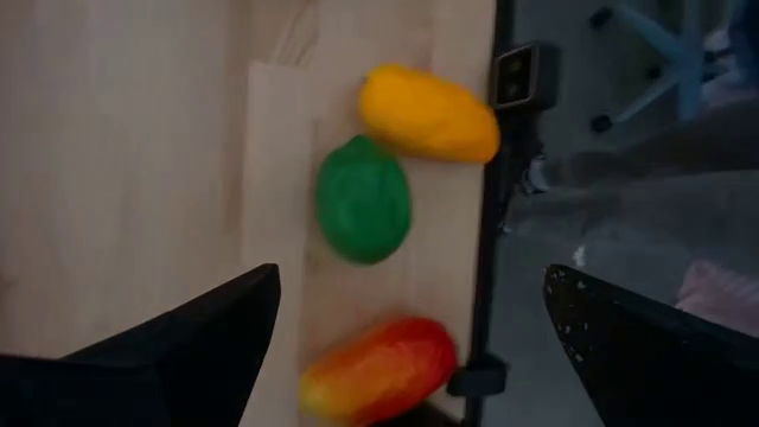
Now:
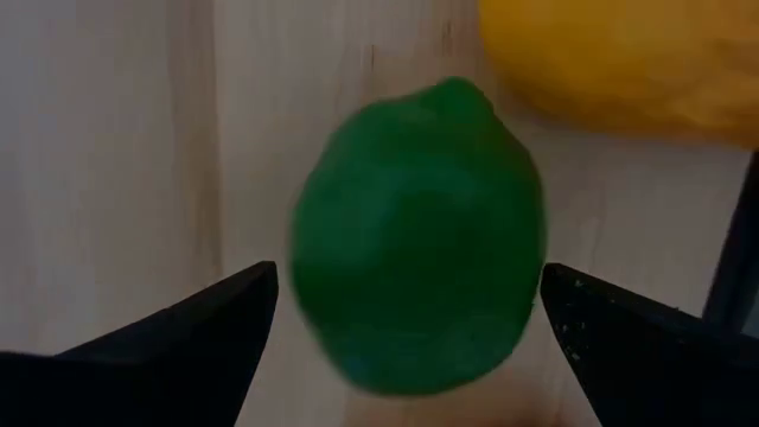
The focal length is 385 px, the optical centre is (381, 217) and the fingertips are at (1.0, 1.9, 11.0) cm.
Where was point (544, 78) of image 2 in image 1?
[388, 134]
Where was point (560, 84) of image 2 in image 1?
[394, 137]
